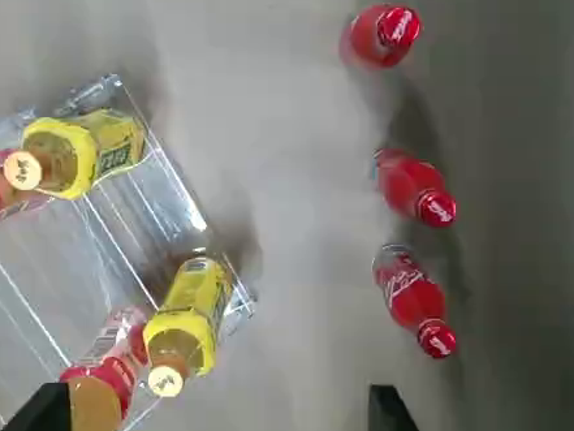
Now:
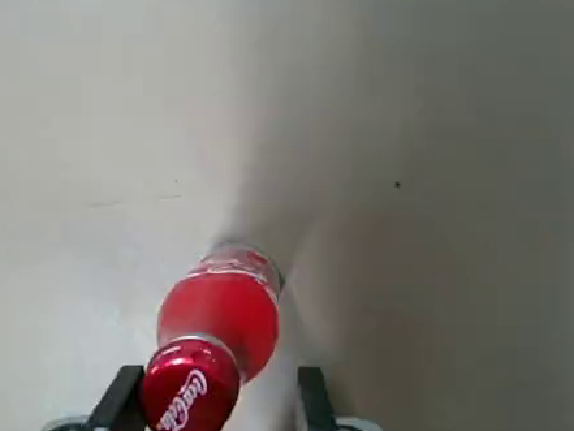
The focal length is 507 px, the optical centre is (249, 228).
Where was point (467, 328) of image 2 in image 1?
[508, 59]
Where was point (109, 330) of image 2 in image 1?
[285, 87]
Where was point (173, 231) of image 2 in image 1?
[322, 17]
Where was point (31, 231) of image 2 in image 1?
[231, 29]
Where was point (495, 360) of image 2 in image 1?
[525, 77]
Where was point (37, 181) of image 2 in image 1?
out of view
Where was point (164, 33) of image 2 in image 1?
out of view
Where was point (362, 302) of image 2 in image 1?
[442, 50]
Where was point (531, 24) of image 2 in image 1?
out of view
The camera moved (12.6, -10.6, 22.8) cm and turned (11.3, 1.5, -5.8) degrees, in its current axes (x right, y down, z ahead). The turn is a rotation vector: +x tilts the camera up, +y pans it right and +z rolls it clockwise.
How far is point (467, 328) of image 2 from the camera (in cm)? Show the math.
Same point in image 1: (508, 59)
Lens distortion: small
Without the rotation = (508, 59) rotated by (-11.3, -1.5, 5.8) degrees = (492, 190)
Disparity in y = 190 - 328 = -138 px
Pixels from centre = 190 - 228 = -38 px
Depth = (focal length * move down - pixels from centre * move ahead) / disparity = (507 * (-10.6) - (-38) * 22.8) / (-138) = (-5374.2 - (-866.4)) / (-138) = -4507.8 / (-138) = 32.7 cm
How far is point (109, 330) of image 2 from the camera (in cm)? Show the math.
Same point in image 1: (285, 87)
Lens distortion: small
Without the rotation = (285, 87) rotated by (-11.3, -1.5, 5.8) degrees = (279, 194)
Disparity in x = 279 - 109 = 170 px
Pixels from centre = 279 - 249 = 30 px
Depth = (focal length * move right - pixels from centre * move ahead) / disparity = (507 * 12.6 - 30 * 22.8) / 170 = (6388.2 - 684) / 170 = 5704.2 / 170 = 33.6 cm
